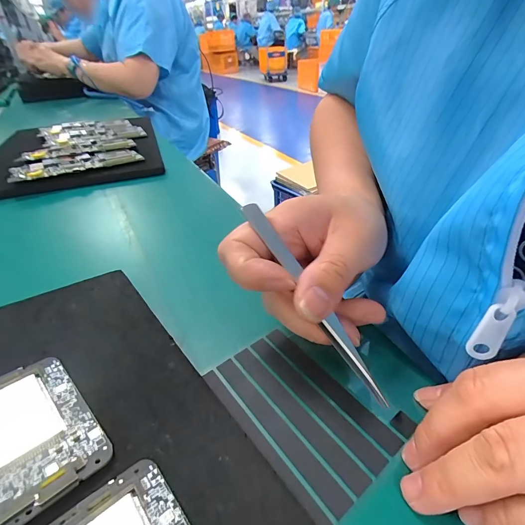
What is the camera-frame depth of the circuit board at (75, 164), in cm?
41.9
